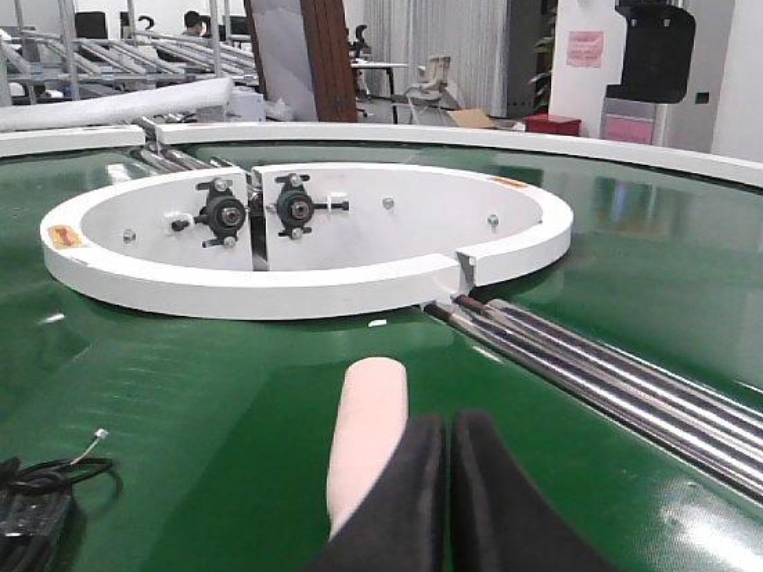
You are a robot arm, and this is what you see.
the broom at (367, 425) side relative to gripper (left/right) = left
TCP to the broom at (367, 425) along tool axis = 8.2 inches
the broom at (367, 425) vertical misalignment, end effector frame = down: 4.9 inches
